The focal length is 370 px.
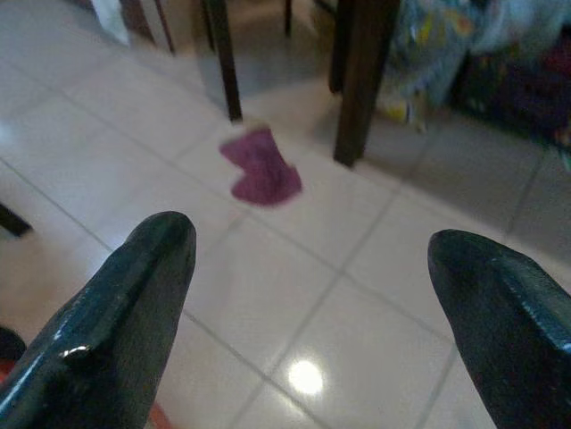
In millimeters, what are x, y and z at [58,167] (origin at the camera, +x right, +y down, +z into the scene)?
(-630, -128, 985)

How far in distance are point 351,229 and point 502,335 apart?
2.745ft

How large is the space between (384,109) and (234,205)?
1.768 feet

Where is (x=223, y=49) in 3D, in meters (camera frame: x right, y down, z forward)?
(-0.162, -0.412, 0.902)

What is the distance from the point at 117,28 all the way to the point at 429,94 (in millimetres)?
1072

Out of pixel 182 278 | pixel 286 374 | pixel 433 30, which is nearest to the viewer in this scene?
pixel 182 278

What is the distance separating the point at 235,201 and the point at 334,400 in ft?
1.688

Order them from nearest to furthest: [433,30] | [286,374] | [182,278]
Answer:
[182,278]
[286,374]
[433,30]

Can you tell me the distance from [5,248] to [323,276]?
76.5 cm

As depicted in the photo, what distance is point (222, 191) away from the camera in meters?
0.951

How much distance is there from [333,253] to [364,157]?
0.312 metres

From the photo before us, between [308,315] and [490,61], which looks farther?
[490,61]

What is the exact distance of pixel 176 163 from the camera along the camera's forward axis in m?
0.999

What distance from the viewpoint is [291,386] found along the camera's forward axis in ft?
2.359

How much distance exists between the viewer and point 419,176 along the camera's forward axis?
98.0 cm

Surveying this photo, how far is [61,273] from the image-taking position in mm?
838

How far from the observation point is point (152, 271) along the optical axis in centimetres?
7.1

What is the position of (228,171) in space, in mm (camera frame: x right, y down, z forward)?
(-161, -117, 987)

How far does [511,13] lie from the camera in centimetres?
91.2

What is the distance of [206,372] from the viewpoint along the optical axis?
28.88 inches

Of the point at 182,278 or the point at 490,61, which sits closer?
the point at 182,278

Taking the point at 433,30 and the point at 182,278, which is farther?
the point at 433,30

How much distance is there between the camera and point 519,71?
37.84 inches
